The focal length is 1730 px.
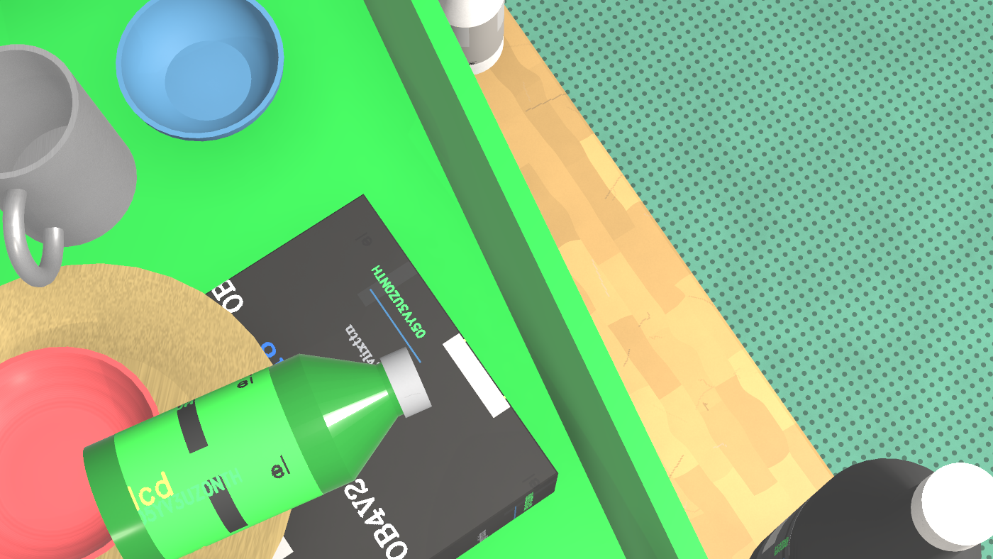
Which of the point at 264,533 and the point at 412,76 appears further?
the point at 412,76

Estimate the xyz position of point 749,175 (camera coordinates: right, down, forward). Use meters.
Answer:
(0.253, -0.104, 1.731)

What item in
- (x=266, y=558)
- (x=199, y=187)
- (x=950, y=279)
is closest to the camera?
(x=266, y=558)

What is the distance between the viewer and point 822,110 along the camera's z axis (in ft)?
5.745

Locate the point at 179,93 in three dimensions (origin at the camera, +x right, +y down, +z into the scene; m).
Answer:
(-0.180, -0.106, 0.986)

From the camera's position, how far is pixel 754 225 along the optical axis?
171.6 centimetres

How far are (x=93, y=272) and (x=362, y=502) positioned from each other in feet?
0.578

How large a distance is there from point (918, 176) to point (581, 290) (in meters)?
0.863

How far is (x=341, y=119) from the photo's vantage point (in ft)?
3.237

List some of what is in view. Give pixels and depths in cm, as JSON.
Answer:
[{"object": "bottle", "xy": [247, 451], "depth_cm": 75.6}, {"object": "bowl", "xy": [50, 444], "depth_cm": 85.0}]

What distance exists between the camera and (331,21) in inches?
39.51

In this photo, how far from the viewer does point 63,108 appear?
88.0cm

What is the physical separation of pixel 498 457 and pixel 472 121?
0.176 meters

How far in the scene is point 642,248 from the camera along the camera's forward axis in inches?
38.14

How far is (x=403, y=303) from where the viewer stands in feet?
2.937

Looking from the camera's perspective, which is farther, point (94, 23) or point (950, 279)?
point (950, 279)

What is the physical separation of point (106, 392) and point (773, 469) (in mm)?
354

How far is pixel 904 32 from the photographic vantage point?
1776 millimetres
